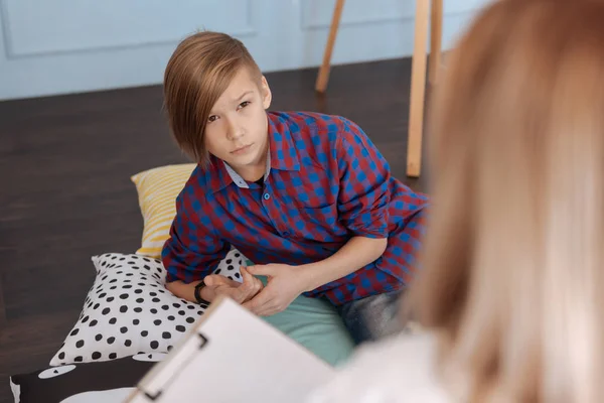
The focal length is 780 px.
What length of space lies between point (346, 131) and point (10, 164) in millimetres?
1540

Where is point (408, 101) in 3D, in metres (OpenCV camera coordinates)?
(0.42, -0.39, 3.04)

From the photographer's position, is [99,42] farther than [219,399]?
Yes

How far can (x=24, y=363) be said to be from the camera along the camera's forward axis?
67.6 inches

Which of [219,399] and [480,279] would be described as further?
[219,399]

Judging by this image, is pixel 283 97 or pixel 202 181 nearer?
pixel 202 181

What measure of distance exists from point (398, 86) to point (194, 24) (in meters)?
0.87

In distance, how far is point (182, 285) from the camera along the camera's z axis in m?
1.55

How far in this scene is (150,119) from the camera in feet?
9.50

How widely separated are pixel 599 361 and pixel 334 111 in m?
2.44

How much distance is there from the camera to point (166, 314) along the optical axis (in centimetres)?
146

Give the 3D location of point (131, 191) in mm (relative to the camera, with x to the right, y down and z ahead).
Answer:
(-533, -30, 2424)

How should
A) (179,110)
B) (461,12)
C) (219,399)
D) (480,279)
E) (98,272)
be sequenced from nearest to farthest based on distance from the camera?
(480,279) → (219,399) → (179,110) → (98,272) → (461,12)

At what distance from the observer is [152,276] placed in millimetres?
1605

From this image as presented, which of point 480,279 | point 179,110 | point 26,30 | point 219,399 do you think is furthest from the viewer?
point 26,30

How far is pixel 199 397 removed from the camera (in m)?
0.89

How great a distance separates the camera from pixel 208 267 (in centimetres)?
156

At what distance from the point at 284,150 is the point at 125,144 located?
4.72 feet

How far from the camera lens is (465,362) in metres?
0.58

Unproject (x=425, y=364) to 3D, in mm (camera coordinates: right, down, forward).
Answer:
(98, 129, 616)

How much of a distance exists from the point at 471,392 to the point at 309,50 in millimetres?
2896

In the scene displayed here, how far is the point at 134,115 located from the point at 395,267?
5.59 ft

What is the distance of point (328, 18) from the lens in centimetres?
333
